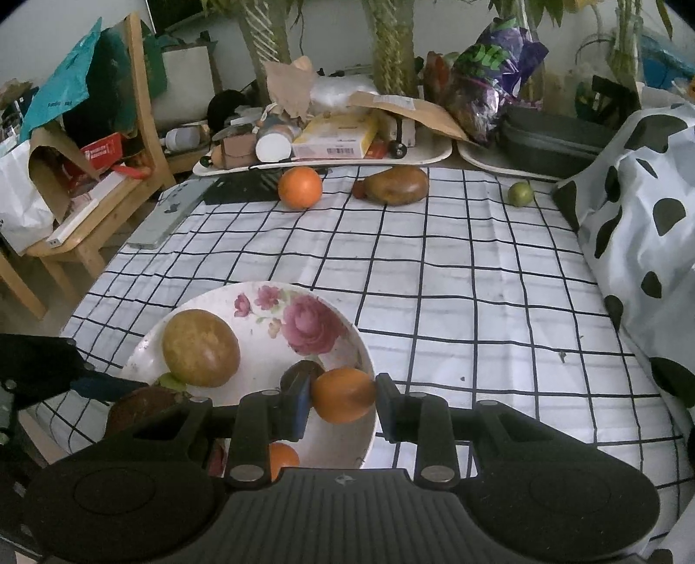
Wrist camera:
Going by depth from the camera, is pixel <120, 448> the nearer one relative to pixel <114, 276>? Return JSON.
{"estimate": true}
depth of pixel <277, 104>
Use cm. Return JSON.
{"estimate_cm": 42.4}
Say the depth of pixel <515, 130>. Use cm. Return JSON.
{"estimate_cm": 32.8}
